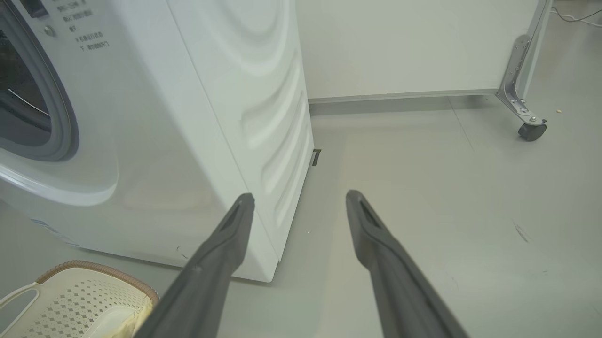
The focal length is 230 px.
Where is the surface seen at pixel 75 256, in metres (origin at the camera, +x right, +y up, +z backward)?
(-0.589, -0.232, -0.576)

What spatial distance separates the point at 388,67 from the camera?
29.38 inches

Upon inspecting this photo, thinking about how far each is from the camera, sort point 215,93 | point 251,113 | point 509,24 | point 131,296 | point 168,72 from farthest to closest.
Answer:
point 509,24 > point 131,296 > point 251,113 > point 215,93 > point 168,72

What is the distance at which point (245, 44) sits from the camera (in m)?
0.299

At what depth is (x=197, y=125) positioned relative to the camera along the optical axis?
227mm

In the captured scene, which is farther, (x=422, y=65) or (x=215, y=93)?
(x=422, y=65)

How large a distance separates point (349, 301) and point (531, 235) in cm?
38.2

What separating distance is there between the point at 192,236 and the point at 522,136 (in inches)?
34.50

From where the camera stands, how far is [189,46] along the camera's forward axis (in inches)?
8.27

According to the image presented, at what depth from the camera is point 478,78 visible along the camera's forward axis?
2.389 feet

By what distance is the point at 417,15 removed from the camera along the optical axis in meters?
0.643

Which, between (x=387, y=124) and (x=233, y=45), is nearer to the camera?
(x=233, y=45)

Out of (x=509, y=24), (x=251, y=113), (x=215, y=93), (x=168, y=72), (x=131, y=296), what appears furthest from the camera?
(x=509, y=24)

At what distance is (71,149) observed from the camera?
0.990ft

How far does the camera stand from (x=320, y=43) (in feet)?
2.387

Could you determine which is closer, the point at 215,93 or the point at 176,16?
the point at 176,16

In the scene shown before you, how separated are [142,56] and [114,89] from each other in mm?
46

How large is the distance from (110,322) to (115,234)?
18.3cm

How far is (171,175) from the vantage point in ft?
0.831

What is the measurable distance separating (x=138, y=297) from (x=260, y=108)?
0.357m

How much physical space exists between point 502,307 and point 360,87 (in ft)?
2.240

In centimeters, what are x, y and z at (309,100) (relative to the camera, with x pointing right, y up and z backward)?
(3.1, 24.7, -85.7)

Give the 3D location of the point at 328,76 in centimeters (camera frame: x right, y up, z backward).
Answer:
(9.1, 31.1, -79.1)
